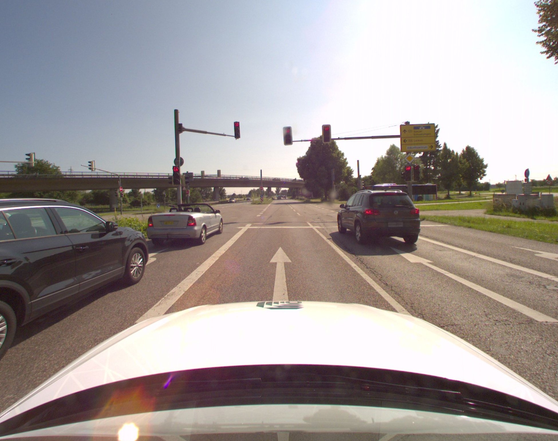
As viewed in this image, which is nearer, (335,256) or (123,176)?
(335,256)

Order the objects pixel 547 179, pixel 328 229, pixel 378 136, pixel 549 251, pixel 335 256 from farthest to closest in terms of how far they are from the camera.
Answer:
pixel 547 179
pixel 378 136
pixel 328 229
pixel 549 251
pixel 335 256

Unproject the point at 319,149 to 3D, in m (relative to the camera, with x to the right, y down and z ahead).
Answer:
(8.80, -15.22, 59.16)

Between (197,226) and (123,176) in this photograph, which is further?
(123,176)

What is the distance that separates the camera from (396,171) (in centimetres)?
5455

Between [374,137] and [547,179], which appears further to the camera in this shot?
[547,179]

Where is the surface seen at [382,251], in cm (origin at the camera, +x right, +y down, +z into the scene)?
(276, 80, 760)

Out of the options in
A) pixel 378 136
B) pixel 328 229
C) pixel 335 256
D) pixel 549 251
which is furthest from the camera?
pixel 378 136

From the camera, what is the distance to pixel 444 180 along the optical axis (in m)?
60.2

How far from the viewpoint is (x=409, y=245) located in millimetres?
8428

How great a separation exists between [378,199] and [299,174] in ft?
182

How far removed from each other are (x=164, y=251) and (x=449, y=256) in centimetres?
751

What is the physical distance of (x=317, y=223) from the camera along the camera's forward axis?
50.1ft

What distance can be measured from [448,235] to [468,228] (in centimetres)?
254

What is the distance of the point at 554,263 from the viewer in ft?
20.0

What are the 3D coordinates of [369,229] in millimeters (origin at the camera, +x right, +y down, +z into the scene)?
(2623, 243, 8194)

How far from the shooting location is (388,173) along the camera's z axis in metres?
54.2

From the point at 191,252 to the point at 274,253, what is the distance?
7.88 ft

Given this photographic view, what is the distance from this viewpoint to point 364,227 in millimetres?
8348

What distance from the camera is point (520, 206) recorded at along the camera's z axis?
60.7ft

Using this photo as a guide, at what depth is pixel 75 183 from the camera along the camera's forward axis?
52532 mm

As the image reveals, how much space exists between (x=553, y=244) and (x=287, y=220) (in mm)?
11904

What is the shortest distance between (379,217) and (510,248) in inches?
139
